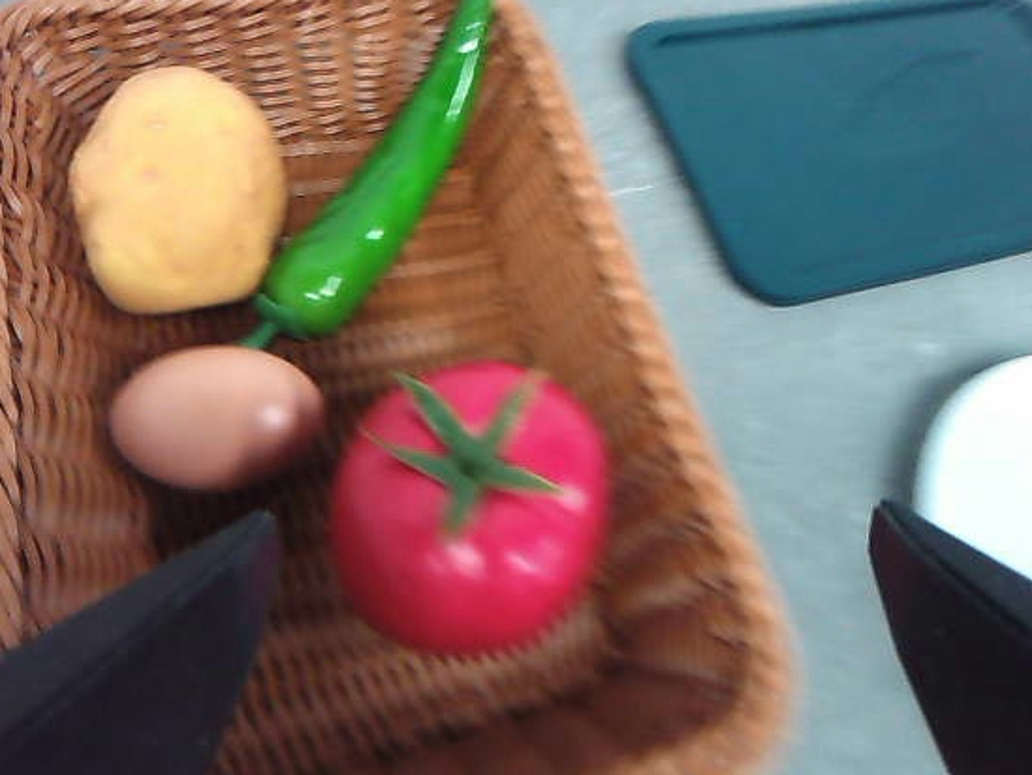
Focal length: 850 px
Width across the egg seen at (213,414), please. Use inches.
Something like 1.7 inches.
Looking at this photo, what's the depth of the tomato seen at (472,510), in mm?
I'd estimate 220 millimeters.
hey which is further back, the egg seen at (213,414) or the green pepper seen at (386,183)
The green pepper sits farther back.
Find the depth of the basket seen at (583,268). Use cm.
29.5 centimeters, roughly.
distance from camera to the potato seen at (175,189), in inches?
Approximately 10.4 inches.
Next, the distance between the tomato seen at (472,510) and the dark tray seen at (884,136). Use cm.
31.0 centimeters or so.
